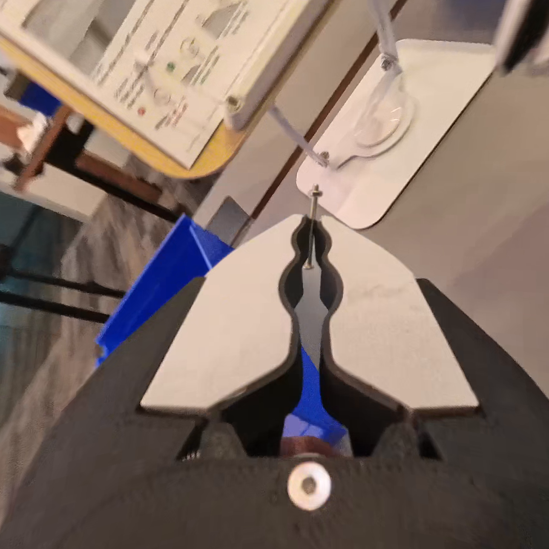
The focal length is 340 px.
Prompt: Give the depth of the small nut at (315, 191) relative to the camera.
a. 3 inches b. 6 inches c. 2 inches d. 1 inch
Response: b

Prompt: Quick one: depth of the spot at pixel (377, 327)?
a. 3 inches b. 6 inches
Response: a

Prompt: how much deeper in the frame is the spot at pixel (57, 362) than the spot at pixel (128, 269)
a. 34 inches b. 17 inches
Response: b

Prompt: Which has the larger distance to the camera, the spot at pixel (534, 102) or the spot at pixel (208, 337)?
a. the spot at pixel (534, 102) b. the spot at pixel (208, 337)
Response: a

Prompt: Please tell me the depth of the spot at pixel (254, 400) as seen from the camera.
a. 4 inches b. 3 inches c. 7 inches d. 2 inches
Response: b

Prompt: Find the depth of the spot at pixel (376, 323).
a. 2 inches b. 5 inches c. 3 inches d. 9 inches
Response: c

